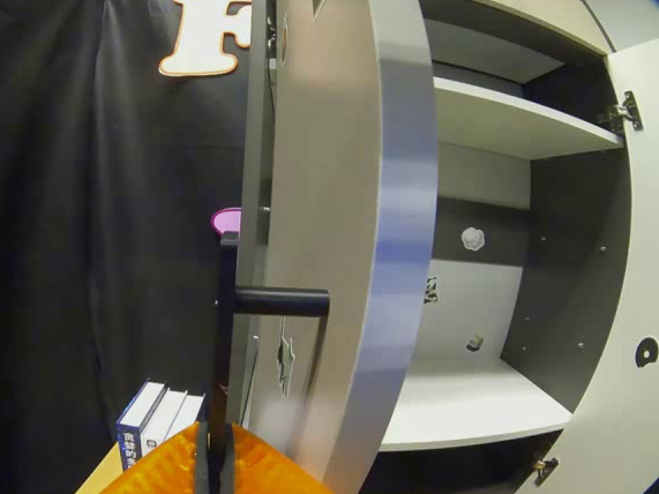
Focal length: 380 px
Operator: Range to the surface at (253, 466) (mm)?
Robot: about 91mm
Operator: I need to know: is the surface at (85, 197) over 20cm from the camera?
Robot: yes
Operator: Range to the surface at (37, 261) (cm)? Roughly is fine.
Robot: about 22cm
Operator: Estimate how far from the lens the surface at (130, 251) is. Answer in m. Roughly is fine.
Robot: about 0.26m
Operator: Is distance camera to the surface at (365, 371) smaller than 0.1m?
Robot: yes
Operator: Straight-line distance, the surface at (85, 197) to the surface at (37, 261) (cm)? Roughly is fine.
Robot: about 8cm
